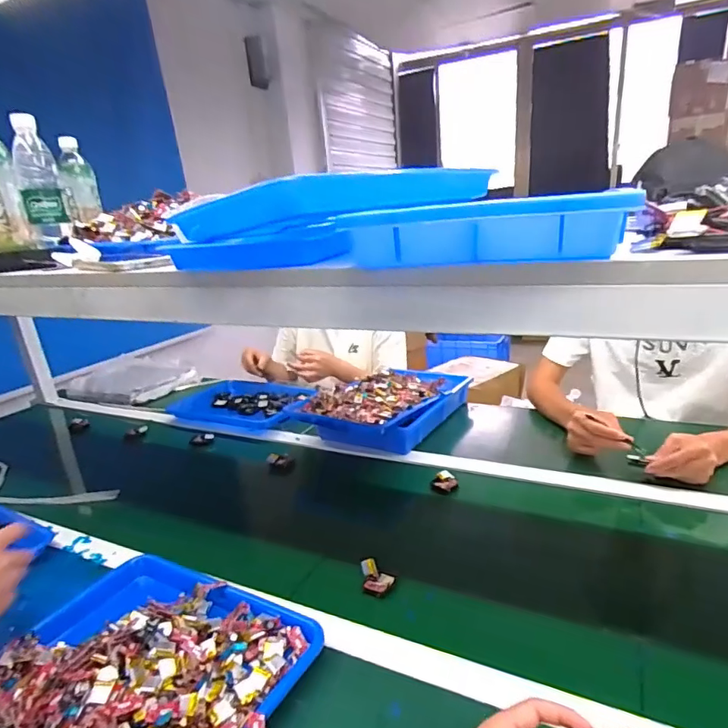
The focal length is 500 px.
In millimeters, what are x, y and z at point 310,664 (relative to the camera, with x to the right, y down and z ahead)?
(-55, 311, 495)

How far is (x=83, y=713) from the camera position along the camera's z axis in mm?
435

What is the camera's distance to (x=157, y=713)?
44.1 centimetres

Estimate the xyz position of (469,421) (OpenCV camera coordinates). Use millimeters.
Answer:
(250, 137, 1164)

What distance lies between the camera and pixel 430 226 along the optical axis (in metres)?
0.38

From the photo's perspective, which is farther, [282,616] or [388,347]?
[388,347]

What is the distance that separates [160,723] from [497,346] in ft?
8.39

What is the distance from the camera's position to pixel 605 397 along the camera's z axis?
1080 mm

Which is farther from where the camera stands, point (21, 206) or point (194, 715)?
point (21, 206)

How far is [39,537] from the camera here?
0.75 metres

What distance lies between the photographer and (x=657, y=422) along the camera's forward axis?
1.01m

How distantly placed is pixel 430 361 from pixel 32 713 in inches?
99.27

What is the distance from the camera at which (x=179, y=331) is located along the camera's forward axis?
212.2 cm

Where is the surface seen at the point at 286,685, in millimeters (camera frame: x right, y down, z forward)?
(-77, 317, 472)

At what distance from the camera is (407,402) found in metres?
0.95

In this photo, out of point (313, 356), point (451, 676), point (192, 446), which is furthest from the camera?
point (313, 356)

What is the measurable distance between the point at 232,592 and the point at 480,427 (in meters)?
0.71

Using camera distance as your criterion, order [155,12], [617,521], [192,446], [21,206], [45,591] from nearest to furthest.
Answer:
[45,591] < [21,206] < [617,521] < [192,446] < [155,12]

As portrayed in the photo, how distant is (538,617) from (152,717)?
409 millimetres

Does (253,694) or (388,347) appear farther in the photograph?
(388,347)

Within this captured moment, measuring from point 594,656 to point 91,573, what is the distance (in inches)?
26.78

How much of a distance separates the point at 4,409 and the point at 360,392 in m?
1.53

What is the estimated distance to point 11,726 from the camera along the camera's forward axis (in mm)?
443
